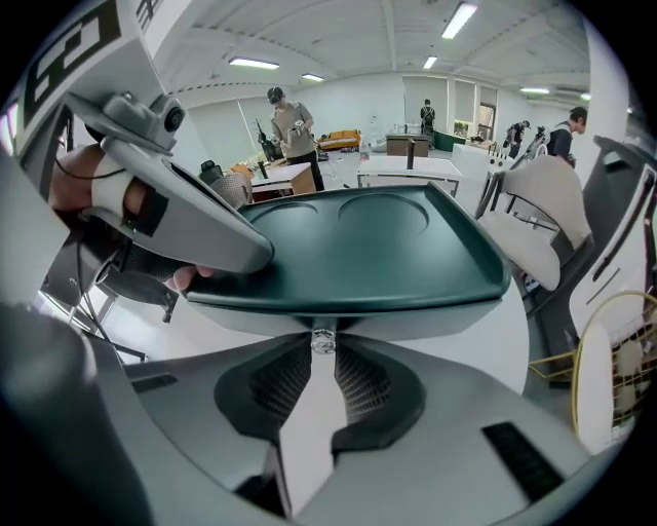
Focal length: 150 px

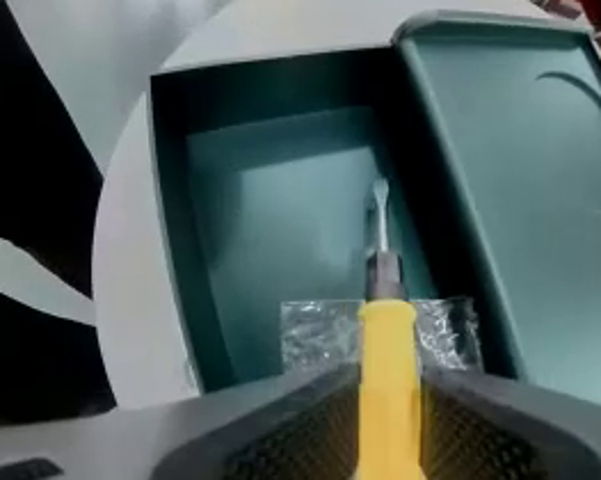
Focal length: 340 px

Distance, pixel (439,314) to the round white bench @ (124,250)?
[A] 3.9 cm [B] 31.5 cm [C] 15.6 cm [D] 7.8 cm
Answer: C
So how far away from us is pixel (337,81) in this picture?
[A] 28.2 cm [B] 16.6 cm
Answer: B
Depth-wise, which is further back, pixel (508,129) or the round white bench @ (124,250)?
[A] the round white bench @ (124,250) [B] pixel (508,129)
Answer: A
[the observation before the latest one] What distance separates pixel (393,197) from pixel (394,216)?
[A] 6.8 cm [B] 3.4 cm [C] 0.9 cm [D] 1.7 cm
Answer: B
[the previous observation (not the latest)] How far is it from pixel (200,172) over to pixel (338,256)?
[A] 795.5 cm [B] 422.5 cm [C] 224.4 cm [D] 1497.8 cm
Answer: B
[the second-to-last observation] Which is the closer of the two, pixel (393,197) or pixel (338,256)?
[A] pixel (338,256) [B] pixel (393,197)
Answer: A
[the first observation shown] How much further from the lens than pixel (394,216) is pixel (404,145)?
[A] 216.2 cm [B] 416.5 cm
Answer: A
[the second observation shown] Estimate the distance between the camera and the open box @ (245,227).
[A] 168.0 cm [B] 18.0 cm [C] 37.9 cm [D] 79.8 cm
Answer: B
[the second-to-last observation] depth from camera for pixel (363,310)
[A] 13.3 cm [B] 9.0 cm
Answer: B
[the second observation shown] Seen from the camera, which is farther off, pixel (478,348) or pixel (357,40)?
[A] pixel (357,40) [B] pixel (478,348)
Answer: A
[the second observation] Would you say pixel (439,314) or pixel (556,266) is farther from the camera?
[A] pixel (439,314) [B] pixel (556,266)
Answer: A
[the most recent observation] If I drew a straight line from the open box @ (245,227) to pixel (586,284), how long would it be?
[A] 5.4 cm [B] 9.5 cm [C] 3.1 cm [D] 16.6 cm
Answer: D
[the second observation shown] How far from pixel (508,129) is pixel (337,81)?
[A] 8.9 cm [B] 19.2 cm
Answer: A
